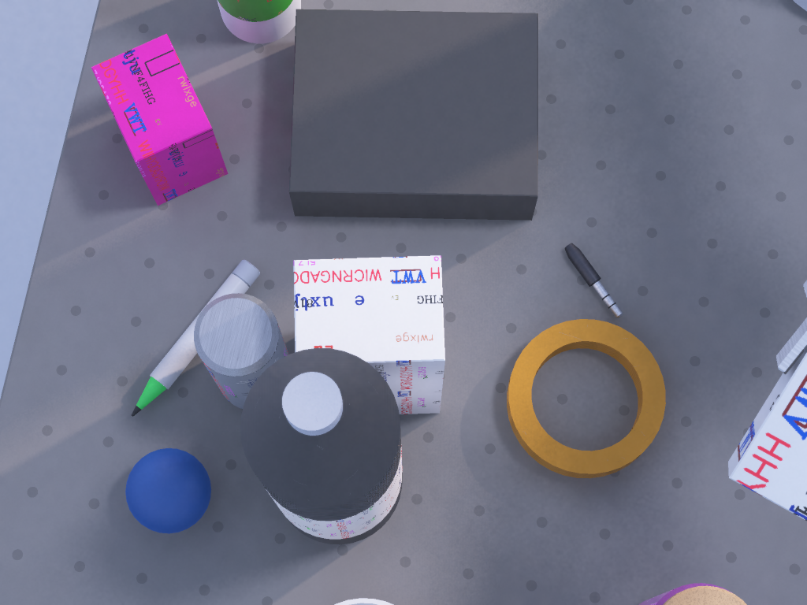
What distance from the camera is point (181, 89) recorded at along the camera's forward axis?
1082 mm

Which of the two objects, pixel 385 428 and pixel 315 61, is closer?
pixel 385 428

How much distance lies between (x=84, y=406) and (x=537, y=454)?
12.44 inches

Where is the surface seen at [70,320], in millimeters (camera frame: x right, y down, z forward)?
(-235, 13, 1147)

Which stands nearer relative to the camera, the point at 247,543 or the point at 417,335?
the point at 417,335

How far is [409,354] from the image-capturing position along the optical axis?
3.124 ft

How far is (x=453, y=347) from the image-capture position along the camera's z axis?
114.1 centimetres

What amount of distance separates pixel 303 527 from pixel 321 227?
23.3 centimetres

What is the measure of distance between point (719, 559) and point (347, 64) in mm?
425

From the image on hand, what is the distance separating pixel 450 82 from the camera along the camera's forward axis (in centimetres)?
112.5

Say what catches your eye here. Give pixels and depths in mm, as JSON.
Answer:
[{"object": "box", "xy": [378, 320], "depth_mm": 957}, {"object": "ball", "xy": [168, 491], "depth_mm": 1062}]

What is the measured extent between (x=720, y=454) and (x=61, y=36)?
1.13m

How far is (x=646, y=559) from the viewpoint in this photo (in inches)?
43.54

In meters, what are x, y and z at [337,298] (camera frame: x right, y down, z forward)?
(-0.039, -0.002, 0.960)

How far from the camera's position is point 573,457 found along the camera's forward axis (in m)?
1.10

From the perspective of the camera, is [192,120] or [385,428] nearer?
[385,428]

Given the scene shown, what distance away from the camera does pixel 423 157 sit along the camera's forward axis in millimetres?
1112

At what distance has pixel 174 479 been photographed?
3.492 feet
